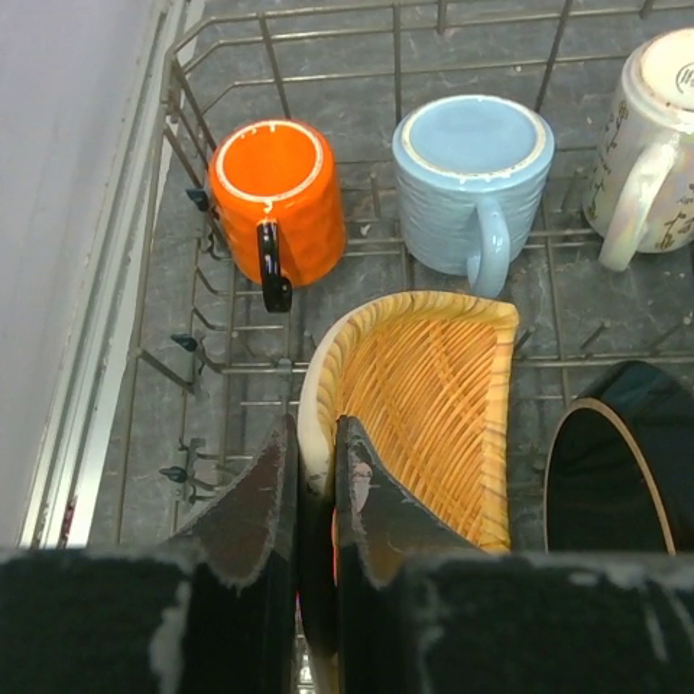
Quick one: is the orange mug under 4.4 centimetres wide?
No.
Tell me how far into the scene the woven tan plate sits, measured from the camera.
25.5 centimetres or so.
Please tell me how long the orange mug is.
That's around 11.3 centimetres.
